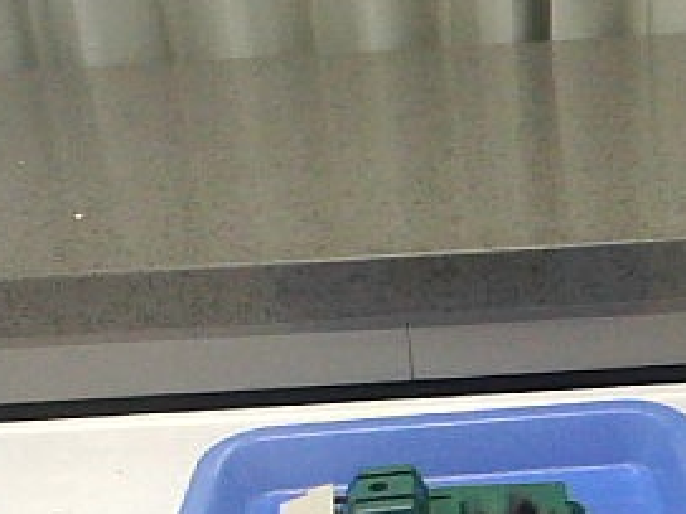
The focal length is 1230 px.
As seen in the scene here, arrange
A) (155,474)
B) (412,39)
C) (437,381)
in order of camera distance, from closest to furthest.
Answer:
(155,474) < (437,381) < (412,39)

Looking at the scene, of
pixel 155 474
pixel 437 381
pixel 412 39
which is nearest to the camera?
pixel 155 474

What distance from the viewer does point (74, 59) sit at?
1.324m

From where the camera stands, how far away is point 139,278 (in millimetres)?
753

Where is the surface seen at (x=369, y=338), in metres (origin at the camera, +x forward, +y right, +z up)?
(0.759, 0.016, -0.050)

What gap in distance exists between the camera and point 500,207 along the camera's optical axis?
790mm

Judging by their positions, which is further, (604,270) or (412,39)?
(412,39)

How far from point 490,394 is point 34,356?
28.1cm

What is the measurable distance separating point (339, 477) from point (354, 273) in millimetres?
132

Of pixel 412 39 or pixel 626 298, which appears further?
pixel 412 39

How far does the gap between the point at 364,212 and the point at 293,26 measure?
518mm

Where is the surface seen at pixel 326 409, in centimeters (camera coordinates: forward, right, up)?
(76.2, -1.0, -9.4)

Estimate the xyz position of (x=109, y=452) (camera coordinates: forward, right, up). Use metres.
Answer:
(0.744, -0.136, -0.115)

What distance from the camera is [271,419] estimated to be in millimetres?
755

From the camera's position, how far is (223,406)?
789 millimetres

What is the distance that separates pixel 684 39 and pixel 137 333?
2.226 feet

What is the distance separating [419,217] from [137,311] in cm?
18.3

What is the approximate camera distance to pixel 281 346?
767mm

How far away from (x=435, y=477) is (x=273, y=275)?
0.163 meters

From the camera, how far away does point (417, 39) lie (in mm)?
1269

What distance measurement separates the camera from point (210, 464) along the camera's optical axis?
2.138ft

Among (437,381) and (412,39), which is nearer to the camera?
(437,381)

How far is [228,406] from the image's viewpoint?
78.8 centimetres
